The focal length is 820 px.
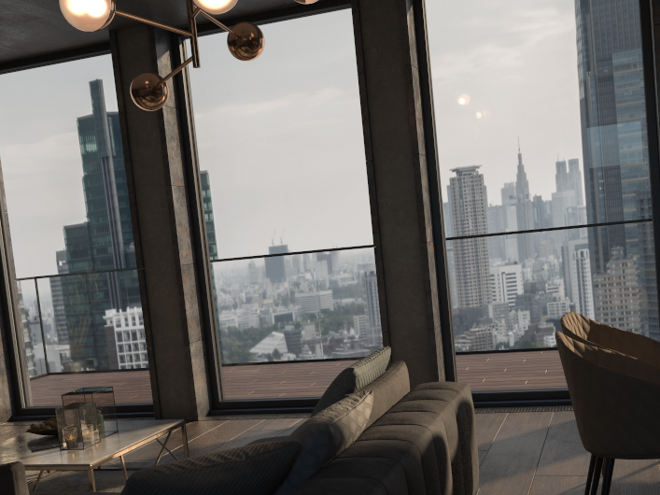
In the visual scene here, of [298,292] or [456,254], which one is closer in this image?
[456,254]

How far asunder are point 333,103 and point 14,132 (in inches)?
111

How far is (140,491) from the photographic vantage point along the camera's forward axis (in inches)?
86.0

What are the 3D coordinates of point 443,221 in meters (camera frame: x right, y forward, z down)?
(0.82, 5.92, -0.18)

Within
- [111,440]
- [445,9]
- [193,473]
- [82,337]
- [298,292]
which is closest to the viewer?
[193,473]

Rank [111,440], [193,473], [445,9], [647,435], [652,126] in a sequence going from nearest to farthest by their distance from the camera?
[193,473], [647,435], [111,440], [652,126], [445,9]

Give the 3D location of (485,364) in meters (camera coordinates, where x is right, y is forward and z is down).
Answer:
(1.12, 5.85, 0.84)

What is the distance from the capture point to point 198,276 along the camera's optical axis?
653cm

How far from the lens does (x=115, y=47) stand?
6.39 metres

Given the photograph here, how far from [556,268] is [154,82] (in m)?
3.01

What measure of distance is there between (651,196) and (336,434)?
377cm

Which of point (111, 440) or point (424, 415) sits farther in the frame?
point (111, 440)

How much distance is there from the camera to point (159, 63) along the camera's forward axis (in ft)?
20.7

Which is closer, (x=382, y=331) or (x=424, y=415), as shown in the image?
(x=424, y=415)

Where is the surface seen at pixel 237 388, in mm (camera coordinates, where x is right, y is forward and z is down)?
(-735, 6508, 1125)

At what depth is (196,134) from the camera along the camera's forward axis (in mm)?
6533

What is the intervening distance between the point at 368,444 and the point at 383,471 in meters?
0.26

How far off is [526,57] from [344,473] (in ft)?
13.4

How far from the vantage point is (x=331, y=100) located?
616 centimetres

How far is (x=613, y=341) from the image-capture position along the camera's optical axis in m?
3.89

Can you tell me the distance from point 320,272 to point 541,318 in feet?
5.47

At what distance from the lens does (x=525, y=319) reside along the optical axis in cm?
575

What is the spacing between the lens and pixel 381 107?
5766 mm
